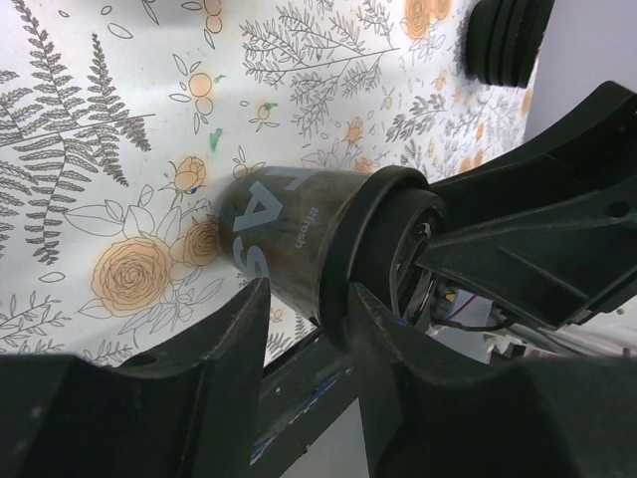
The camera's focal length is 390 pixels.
[request] Camera distance of pixel (463, 162)?
[reply] approximately 46.5 cm
[request] Which one's nearer, pixel (346, 36) or pixel (295, 180)?
[reply] pixel (295, 180)
[request] How far away from the viewer does pixel (266, 71) sit?
[reply] approximately 21.8 cm
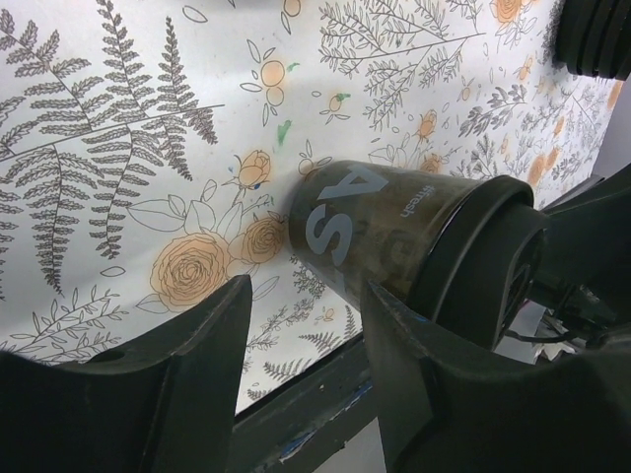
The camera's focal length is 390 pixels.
[request] Camera distance of pixel (543, 193)?
[reply] approximately 47.6 cm
[request] Which one's nearer, pixel (521, 82) or pixel (414, 212)?
[reply] pixel (414, 212)
[request] How far away from the viewer does pixel (388, 306) sit?
[reply] approximately 10.9 cm
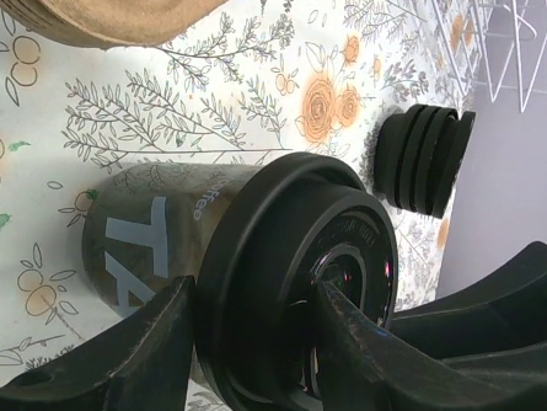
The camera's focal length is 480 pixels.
[request] Camera distance of pixel (108, 53)?
[reply] approximately 19.0 cm
[request] Which one's nearer, pixel (116, 161) or pixel (264, 197)?
[reply] pixel (264, 197)
[request] How far away from the viewer does pixel (368, 46) sit?
[reply] approximately 36.5 cm
